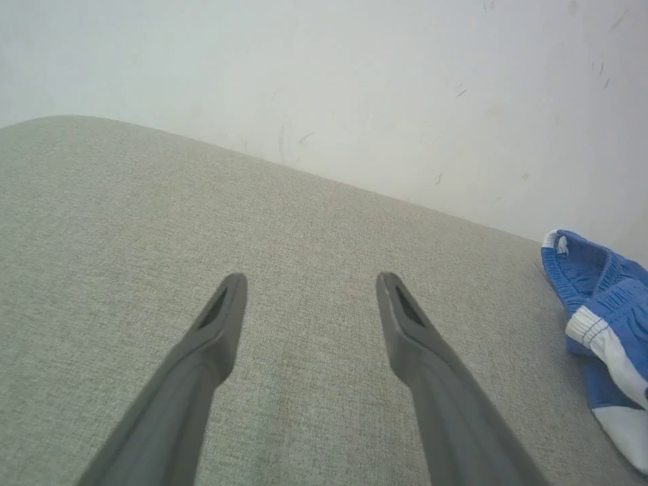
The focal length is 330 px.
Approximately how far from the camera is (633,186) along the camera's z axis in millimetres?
505

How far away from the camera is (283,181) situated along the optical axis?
35.8 cm

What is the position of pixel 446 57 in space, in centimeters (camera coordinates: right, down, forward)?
(16.2, -24.7, 43.5)

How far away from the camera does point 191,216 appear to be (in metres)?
0.259

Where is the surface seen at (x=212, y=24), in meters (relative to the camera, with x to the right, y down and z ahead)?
(-0.153, -0.299, 0.444)

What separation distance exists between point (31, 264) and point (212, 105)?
0.392m

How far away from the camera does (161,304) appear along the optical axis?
0.620ft

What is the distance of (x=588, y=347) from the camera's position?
7.50 inches

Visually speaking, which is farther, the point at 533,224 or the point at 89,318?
the point at 533,224

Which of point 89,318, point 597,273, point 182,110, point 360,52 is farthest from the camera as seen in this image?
point 182,110

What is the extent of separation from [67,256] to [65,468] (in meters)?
0.123

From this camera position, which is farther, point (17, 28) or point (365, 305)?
point (17, 28)

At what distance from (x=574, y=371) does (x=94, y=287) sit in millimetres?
312

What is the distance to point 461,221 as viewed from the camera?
40.1cm

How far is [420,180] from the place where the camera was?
0.544 metres

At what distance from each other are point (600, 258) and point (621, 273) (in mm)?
21

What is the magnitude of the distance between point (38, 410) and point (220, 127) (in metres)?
0.471

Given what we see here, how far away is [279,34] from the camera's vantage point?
44.2cm

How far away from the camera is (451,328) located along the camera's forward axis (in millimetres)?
227

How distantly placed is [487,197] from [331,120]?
0.283 m

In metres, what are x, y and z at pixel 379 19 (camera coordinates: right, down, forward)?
(0.071, -0.288, 0.418)

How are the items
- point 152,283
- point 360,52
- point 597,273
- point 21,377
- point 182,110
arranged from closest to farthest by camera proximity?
point 21,377, point 152,283, point 597,273, point 360,52, point 182,110
